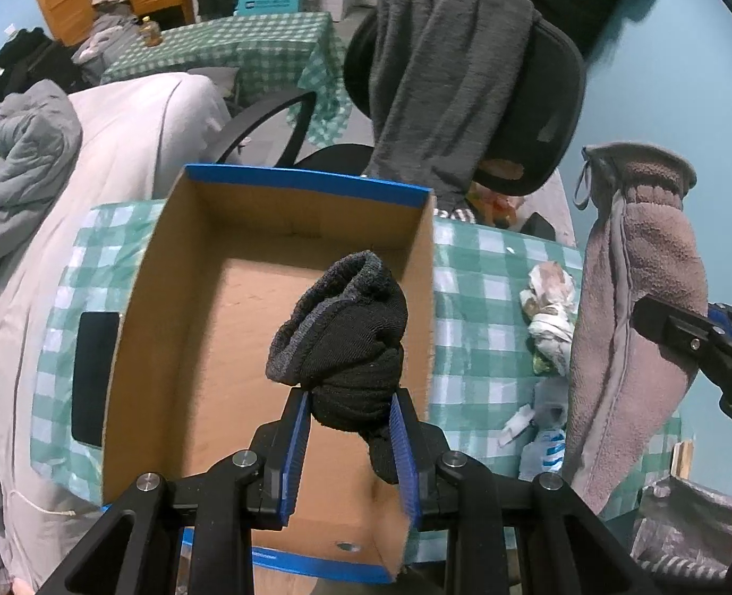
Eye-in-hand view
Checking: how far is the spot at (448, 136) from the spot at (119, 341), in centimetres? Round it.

62 cm

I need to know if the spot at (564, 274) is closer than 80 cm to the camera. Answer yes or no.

Yes

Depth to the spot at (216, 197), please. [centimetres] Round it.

29 cm

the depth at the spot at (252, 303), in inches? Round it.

13 in

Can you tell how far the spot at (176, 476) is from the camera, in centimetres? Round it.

26 cm

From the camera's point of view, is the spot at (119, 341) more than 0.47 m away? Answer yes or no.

No

